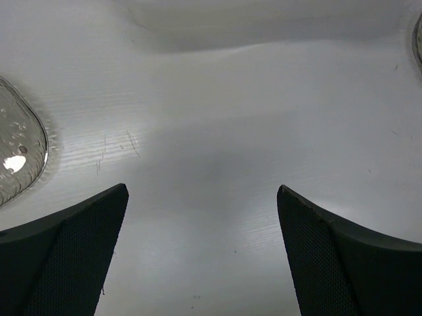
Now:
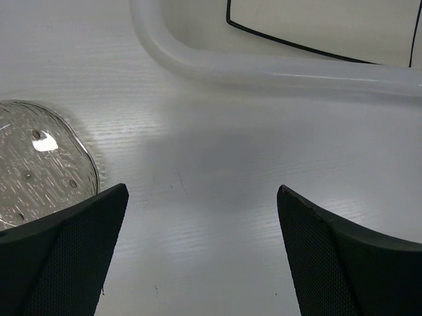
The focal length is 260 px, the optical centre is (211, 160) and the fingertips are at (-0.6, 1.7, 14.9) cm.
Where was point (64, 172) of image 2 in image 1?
[12, 137]
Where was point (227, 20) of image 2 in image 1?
out of view
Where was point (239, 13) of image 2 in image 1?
out of view
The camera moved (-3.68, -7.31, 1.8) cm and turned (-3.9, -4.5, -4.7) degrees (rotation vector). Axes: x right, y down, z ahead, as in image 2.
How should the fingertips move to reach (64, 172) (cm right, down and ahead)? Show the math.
Match in image 1: (12, 137)
Lens distortion: small
With the camera's turn undone = (12, 137) rotated by (3.9, 4.5, 4.7) degrees = (44, 106)
Parallax in y = 106 - 172 = -66 px
Pixels from centre = 106 - 160 = -54 px
Depth = (focal length * move down - pixels from centre * move ahead) / parallax = (260 * (-7.31) - (-54) * 1.8) / (-66) = (-1900.6 - (-97.2)) / (-66) = -1803.4 / (-66) = 27.3 cm
Right of the camera ≈ -15.6 cm
Down from the camera ≈ 1.3 cm
Offset = (right, down, depth) - fingertips = (-15.6, 1.3, 27.3) - (-0.6, 1.7, 14.9) = (-15.0, -0.4, 12.4) cm
If I closed now, would that point be between the fingertips? no
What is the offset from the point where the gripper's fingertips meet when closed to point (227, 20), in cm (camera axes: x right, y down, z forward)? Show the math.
Match in image 1: out of view, so can't triangulate
Depth ≈ 27.2 cm
Right of the camera ≈ 1.8 cm
Down from the camera ≈ -14.8 cm
Offset = (right, down, depth) - fingertips = (1.8, -14.8, 27.2) - (-0.6, 1.7, 14.9) = (2.4, -16.5, 12.3) cm
If I closed now, would that point be between the fingertips? no
